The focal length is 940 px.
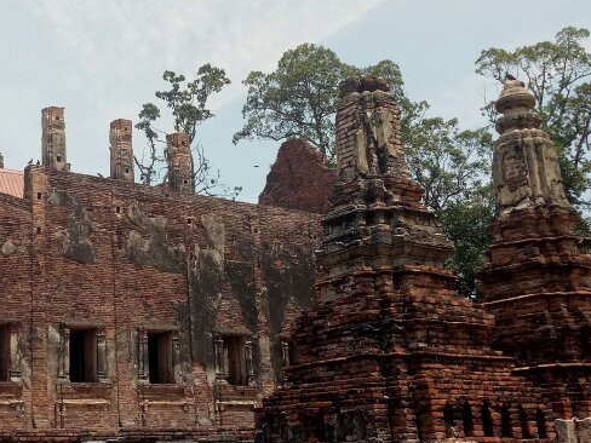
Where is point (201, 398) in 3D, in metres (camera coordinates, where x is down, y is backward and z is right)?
(3.65, -19.29, -1.94)

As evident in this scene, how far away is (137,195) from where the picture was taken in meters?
19.5

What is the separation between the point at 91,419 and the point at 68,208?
4.11m

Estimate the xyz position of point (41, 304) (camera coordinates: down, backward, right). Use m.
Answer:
(1.57, -17.27, -4.77)

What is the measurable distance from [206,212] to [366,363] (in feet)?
39.4

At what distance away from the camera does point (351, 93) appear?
11.2 m

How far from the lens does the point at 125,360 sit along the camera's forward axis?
719 inches

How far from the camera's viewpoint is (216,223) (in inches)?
818

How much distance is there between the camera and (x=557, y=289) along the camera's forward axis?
38.0 feet

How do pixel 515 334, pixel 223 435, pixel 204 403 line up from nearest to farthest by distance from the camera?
1. pixel 515 334
2. pixel 223 435
3. pixel 204 403

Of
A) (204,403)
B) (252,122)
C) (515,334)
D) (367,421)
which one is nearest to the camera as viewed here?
(367,421)

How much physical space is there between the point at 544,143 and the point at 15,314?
9.68m

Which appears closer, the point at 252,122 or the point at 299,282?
the point at 299,282

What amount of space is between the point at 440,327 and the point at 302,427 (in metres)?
1.67

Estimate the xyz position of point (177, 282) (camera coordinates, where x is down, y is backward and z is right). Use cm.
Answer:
(129, -1966, -249)

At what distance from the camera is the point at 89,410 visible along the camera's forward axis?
56.9 feet

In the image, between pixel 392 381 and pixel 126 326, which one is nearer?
pixel 392 381

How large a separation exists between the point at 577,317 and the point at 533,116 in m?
2.84

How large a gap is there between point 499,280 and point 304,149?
13.0 m

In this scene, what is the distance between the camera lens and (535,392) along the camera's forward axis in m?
9.84

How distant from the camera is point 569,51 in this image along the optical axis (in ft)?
90.1

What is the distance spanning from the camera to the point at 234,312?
20.5 metres
